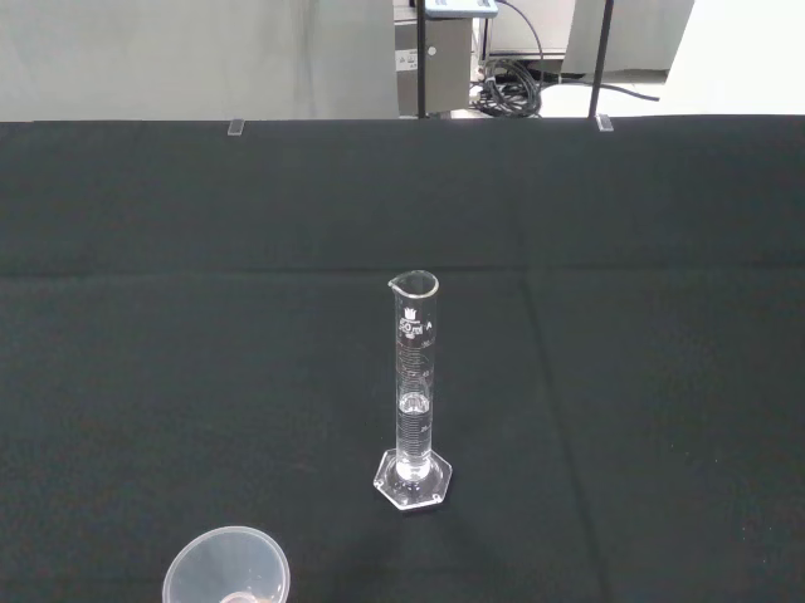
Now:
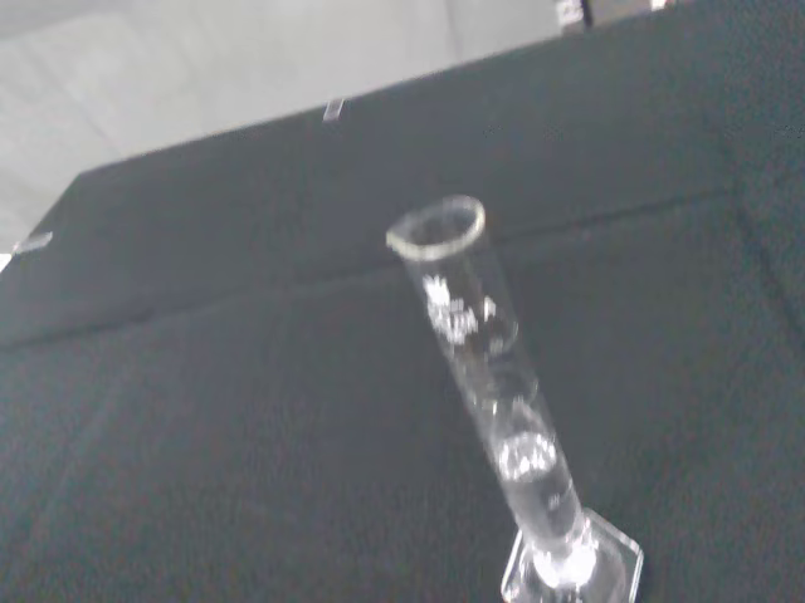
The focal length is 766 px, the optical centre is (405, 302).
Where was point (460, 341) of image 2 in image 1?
[411, 338]
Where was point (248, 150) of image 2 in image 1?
[163, 146]
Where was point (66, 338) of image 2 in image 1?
[8, 277]
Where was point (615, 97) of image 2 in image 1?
[459, 184]
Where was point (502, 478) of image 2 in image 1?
[400, 413]
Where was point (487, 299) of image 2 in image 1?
[428, 321]
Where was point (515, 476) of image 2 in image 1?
[406, 412]
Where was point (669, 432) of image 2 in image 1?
[473, 408]
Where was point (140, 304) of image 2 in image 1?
[78, 261]
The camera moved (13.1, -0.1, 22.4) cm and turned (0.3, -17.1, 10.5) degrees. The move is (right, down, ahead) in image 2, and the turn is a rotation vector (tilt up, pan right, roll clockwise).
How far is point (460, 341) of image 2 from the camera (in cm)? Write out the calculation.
In image 1: (411, 338)
Lens distortion: small
Corrected for the turn = (411, 338) rotated by (-0.3, 17.1, -10.5) degrees = (653, 320)
Disparity in x = 653 - 460 = 193 px
Pixels from centre = 653 - 405 = 248 px
Depth = (focal length * move right - pixels from centre * move ahead) / disparity = (766 * 13.1 - 248 * 22.4) / 193 = (10034.6 - 5555.2) / 193 = 4479.4 / 193 = 23.2 cm
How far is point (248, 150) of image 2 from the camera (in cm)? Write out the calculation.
In image 1: (163, 146)
Lens distortion: small
Corrected for the turn = (163, 146) rotated by (-0.3, 17.1, -10.5) degrees = (376, 182)
Disparity in x = 376 - 248 = 128 px
Pixels from centre = 376 - 405 = -29 px
Depth = (focal length * move right - pixels from centre * move ahead) / disparity = (766 * 13.1 - (-29) * 22.4) / 128 = (10034.6 - (-649.6)) / 128 = 10684.2 / 128 = 83.5 cm
